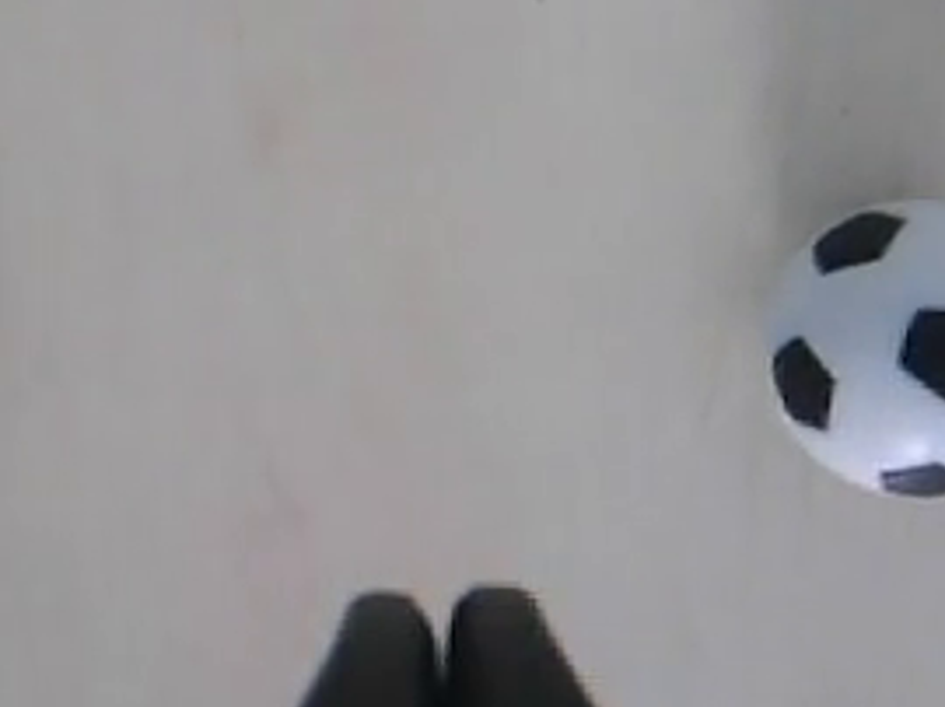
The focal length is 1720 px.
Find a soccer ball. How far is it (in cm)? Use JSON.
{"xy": [925, 365], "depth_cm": 19.2}
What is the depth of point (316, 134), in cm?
21.6
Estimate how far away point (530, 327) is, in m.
0.22
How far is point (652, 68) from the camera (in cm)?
21.8
